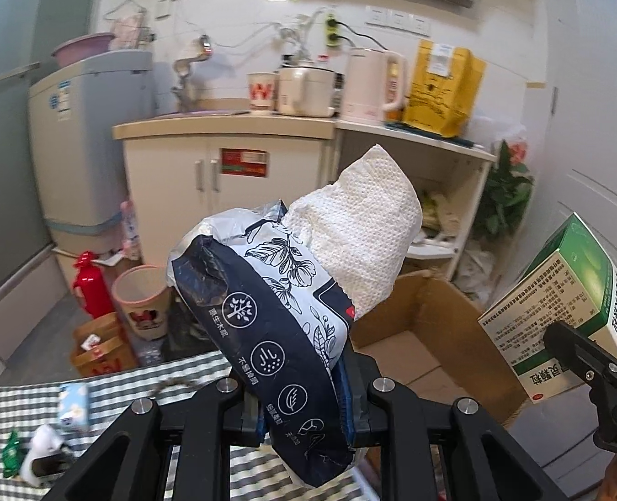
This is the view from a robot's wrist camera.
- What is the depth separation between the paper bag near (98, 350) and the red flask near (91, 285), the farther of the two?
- 19.6 cm
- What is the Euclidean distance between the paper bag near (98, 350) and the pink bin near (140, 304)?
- 24.9 cm
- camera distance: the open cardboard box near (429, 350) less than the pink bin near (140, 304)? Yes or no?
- Yes
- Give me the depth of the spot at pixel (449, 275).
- 93.6 cm
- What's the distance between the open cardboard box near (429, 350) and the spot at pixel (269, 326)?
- 49.7 cm
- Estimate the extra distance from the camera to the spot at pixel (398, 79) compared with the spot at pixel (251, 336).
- 59.6 cm
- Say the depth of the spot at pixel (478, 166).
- 75.9 cm
